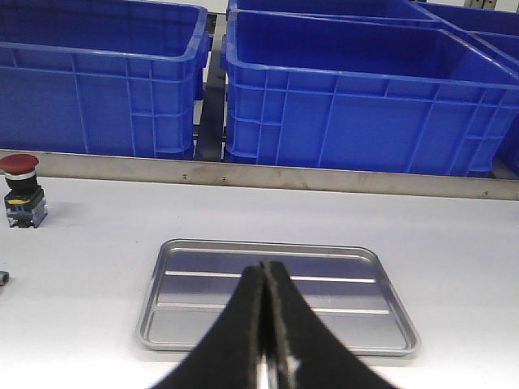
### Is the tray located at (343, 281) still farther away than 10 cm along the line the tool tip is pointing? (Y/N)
Y.

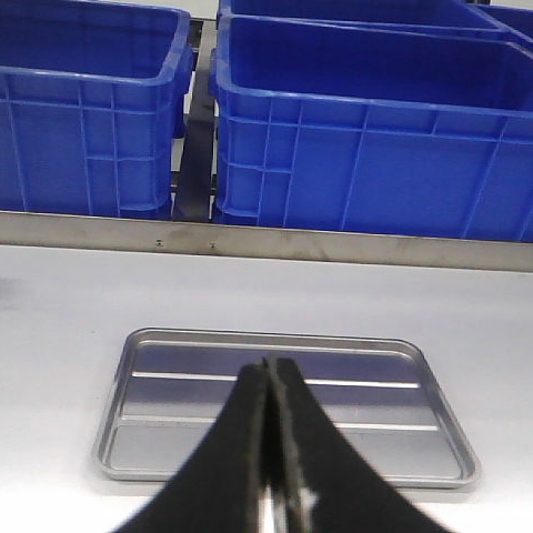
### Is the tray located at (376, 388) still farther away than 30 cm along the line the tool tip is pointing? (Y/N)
N.

